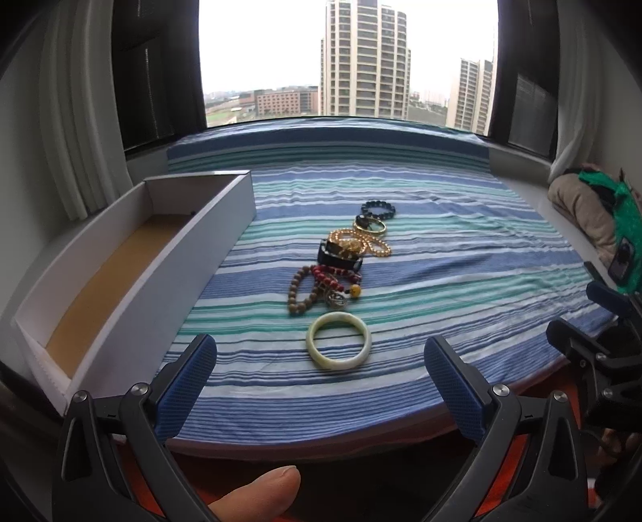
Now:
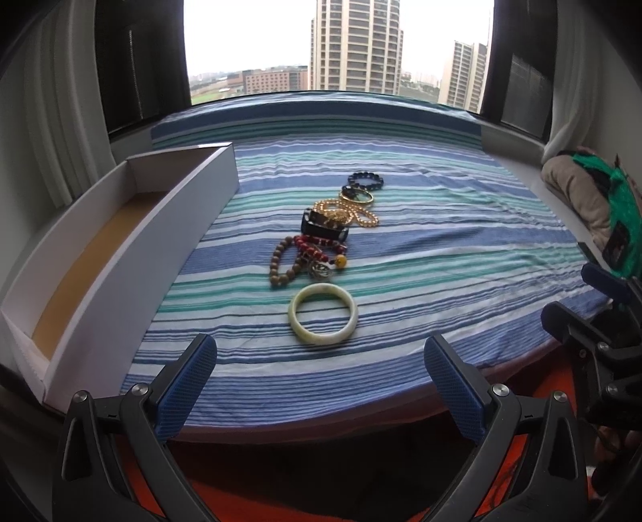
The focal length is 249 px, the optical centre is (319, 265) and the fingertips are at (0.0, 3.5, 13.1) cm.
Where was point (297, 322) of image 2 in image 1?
[315, 348]
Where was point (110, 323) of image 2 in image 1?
[133, 344]
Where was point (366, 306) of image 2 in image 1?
[379, 333]
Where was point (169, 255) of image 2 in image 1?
[189, 280]
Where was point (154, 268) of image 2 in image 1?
[175, 292]
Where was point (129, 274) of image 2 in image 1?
[152, 298]
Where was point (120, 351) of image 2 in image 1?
[141, 371]
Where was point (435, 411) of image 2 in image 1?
[442, 431]
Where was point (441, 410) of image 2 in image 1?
[448, 429]
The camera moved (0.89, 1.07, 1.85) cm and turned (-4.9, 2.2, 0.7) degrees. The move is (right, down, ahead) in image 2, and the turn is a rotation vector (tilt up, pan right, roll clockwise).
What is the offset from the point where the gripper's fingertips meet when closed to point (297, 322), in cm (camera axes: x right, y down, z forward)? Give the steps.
In image 1: (315, 348)
Lens distortion: small
With the camera's turn undone = (315, 348) rotated by (4.9, -2.2, -0.7) degrees = (306, 325)
Disparity in x = 306 - 297 = 9 px, too small to triangulate
Depth ≈ 26.4 cm
Right of the camera ≈ -2.3 cm
Down from the camera ≈ 6.2 cm
From the fingertips = (right, down, depth) - fingertips = (-2.3, 6.2, 26.4) - (0.0, 3.5, 13.1) = (-2.3, 2.7, 13.3) cm
Between the fingers? no
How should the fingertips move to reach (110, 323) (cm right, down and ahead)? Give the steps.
In image 1: (133, 344)
Lens distortion: too large to triangulate
Depth ≈ 19.1 cm
Right of the camera ≈ -22.4 cm
Down from the camera ≈ 6.2 cm
From the fingertips = (right, down, depth) - fingertips = (-22.4, 6.2, 19.1) - (0.0, 3.5, 13.1) = (-22.4, 2.7, 6.0) cm
Between the fingers? no
